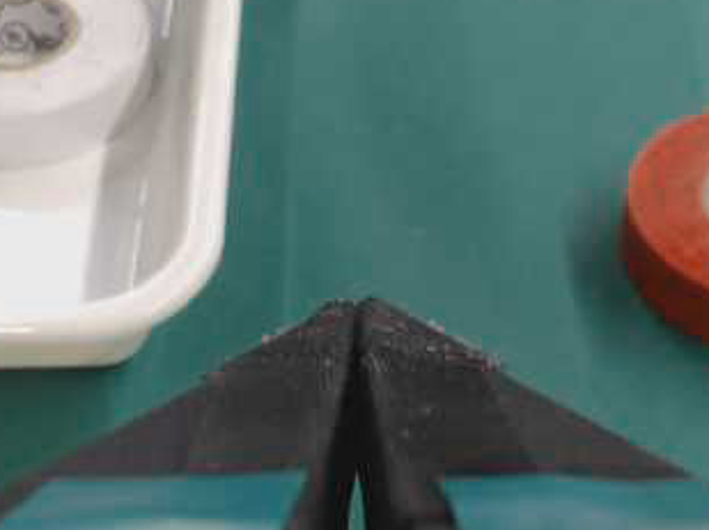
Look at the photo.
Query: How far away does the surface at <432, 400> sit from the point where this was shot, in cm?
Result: 11.8 cm.
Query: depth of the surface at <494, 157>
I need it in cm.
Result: About 37.7 cm.
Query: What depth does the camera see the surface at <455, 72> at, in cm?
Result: The camera is 40.2 cm from the surface at <455, 72>.
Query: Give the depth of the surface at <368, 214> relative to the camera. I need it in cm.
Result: I'd say 36.2 cm.
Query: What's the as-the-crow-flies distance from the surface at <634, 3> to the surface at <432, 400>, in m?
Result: Close to 0.326 m.
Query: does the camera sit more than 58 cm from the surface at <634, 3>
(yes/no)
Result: No
